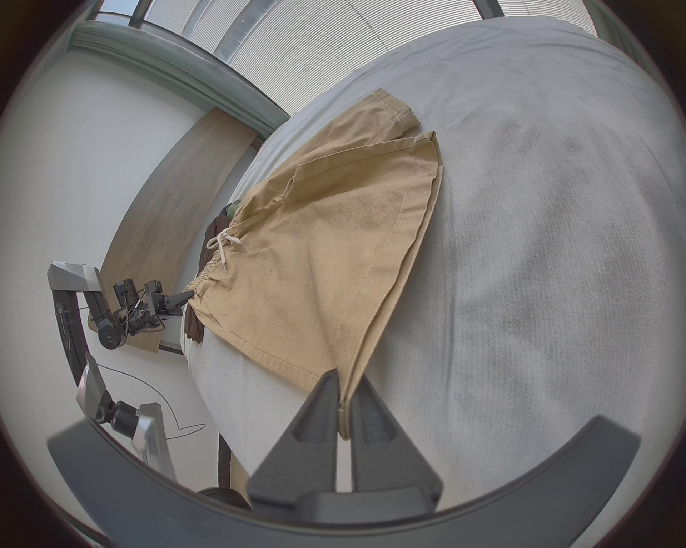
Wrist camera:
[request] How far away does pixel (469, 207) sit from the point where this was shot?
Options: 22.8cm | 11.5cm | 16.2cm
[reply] 11.5cm
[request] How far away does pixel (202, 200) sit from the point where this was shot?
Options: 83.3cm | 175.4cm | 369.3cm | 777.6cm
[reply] 83.3cm
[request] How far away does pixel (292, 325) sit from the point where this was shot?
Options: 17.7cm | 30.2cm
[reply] 17.7cm
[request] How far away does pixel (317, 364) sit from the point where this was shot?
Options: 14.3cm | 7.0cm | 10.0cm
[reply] 14.3cm
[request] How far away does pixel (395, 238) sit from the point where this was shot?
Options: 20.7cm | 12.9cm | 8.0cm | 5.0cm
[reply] 12.9cm
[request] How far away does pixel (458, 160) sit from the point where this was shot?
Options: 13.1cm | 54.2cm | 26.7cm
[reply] 13.1cm
